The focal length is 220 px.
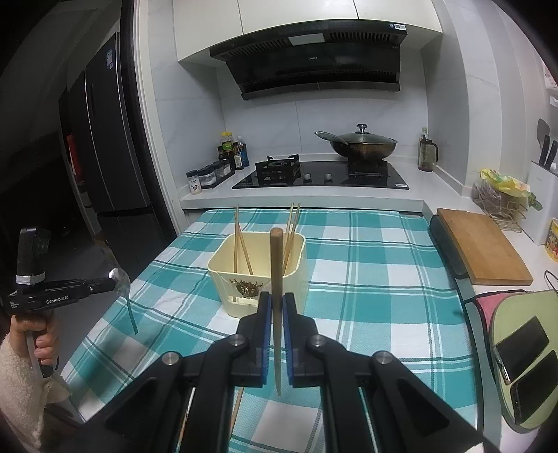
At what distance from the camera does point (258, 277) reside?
318 millimetres

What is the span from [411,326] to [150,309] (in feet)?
1.85

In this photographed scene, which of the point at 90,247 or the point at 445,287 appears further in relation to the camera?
the point at 90,247

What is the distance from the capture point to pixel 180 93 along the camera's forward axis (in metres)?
0.81

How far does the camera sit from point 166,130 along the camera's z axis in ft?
2.57

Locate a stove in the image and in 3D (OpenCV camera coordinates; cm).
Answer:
[321, 177], at (19.6, -26.9, 87.1)

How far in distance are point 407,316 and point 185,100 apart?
4.024 feet

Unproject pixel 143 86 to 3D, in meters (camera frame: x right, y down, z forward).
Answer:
(-0.546, -0.639, 0.582)

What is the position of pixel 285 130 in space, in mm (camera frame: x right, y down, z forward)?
(62, -658, 1154)

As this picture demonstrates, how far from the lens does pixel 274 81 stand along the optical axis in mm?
908

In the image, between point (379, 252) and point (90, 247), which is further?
point (90, 247)

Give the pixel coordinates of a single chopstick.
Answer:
(276,272)

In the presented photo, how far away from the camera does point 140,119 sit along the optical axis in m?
0.66

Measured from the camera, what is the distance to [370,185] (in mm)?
745

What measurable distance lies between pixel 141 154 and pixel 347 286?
0.94 metres

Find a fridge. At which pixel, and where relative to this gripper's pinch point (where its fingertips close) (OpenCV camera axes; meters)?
(105, 156), offset (-0.981, -0.522, 0.741)

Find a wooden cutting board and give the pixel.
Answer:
(481, 244)

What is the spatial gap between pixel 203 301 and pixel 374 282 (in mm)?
379

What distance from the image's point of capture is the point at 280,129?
1.16 metres

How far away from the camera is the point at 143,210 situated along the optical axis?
97.7cm

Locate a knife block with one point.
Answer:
(544, 195)

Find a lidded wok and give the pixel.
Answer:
(359, 143)
